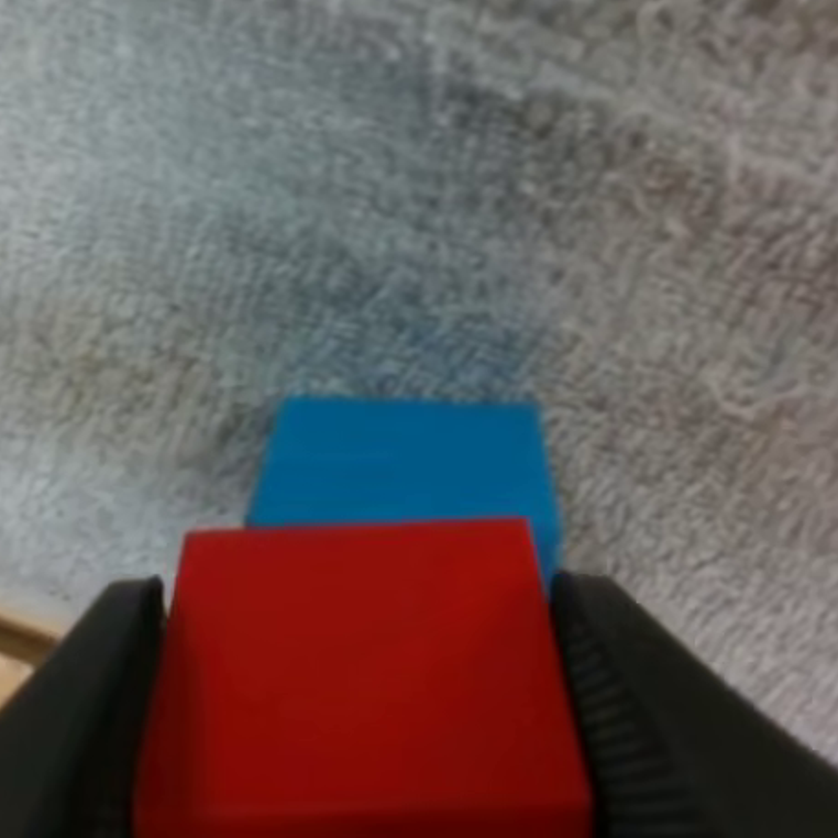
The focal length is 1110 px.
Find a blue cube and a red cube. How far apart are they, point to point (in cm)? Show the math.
Blue cube: pixel (351, 461), depth ~ 15.7 cm
Red cube: pixel (360, 677), depth ~ 11.6 cm
Difference across the image ~ 2.1 cm
Depth difference = 15.7 - 11.6 = 4.1 cm
Total distance = sqrt(difference across the image**2 + depth difference**2) = sqrt(2.1**2 + 4.1**2) = 4.6 cm
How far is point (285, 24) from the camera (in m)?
0.15
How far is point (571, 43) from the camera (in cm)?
15.1
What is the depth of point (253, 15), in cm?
15.3
